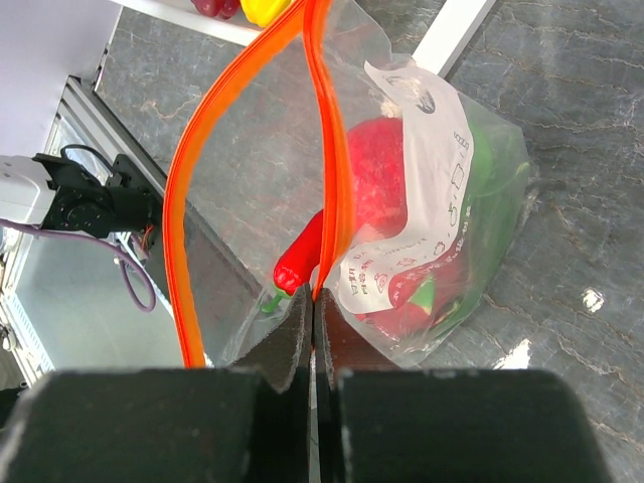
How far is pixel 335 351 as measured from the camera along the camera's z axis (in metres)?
0.086

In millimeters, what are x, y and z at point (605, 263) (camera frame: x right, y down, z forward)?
(211, 15, 288)

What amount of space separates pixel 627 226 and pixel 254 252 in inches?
13.97

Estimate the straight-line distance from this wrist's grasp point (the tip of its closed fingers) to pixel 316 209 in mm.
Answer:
277

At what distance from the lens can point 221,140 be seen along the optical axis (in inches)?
19.23

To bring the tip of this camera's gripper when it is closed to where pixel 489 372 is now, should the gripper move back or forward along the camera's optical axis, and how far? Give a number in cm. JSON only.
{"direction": "back", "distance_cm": 11.5}

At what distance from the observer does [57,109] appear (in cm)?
69.8

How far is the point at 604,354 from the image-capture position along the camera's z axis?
0.954 feet

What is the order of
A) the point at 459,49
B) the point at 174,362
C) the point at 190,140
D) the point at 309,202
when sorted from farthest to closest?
the point at 174,362, the point at 309,202, the point at 459,49, the point at 190,140

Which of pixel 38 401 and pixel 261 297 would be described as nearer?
pixel 38 401

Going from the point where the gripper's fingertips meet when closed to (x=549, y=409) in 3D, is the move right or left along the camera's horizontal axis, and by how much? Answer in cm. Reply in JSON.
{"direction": "right", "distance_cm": 2.1}

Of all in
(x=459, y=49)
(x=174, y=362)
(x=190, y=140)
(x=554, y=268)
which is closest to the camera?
(x=190, y=140)

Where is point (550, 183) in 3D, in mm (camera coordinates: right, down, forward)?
(180, -46, 304)

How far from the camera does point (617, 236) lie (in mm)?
283

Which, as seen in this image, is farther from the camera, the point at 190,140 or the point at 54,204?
the point at 54,204

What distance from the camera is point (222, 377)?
0.111 ft

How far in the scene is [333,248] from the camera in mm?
135

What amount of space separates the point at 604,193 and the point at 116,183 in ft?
1.958

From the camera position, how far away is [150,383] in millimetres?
33

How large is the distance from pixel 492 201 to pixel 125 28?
0.587 meters

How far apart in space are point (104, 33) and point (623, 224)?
2.447 ft

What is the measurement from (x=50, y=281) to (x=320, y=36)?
2.627ft

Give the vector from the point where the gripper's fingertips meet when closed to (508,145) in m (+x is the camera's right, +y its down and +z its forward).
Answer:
(0.148, -0.096, 0.155)

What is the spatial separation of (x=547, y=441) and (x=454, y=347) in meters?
0.344

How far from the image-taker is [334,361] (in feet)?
0.264

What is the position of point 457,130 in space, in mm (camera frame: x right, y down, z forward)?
(64, -52, 183)
